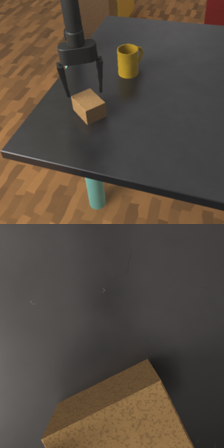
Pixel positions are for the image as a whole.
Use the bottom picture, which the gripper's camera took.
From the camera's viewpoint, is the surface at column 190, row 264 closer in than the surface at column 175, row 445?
no
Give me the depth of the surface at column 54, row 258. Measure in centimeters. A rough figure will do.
~19 centimeters
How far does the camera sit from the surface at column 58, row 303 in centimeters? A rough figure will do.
~19 centimeters
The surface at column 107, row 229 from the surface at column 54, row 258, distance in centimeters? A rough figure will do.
~4 centimeters
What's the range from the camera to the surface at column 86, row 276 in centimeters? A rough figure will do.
~19 centimeters
